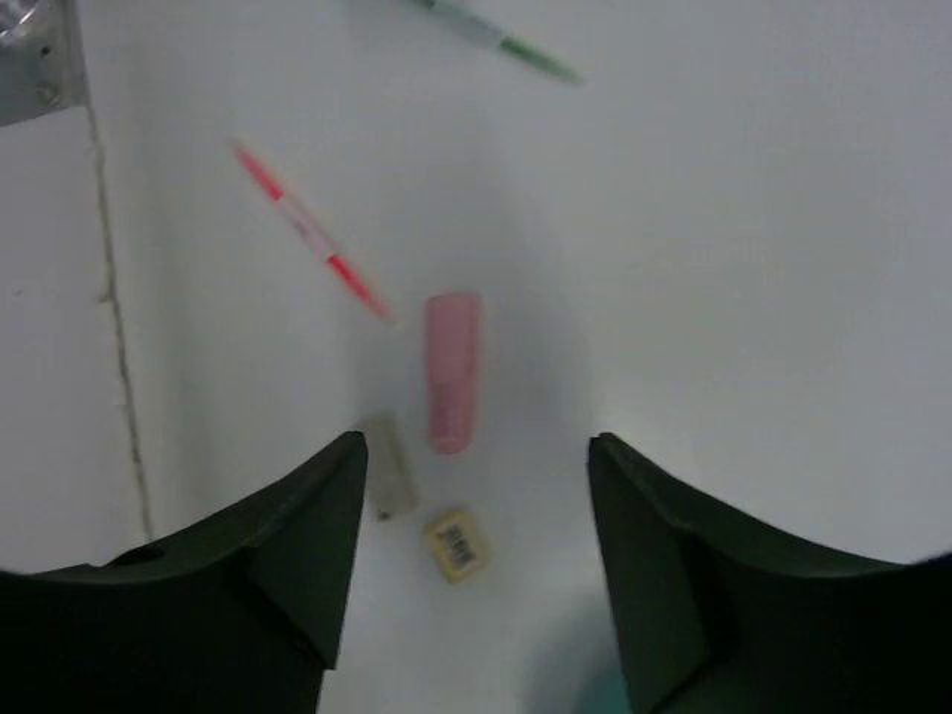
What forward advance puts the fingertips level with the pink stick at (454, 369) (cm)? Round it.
12 centimeters
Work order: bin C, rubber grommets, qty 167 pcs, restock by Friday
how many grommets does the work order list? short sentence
It lists 167 pcs.
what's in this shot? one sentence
Two dark gripper fingers hover over a pale surface holding a few small items, including slim red and green pointed sticks, a pink piece and two small blocks, with part of something teal at the bottom.
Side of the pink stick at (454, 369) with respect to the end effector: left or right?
left
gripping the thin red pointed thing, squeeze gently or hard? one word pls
Gently
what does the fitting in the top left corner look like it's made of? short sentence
It looks like shiny metal.
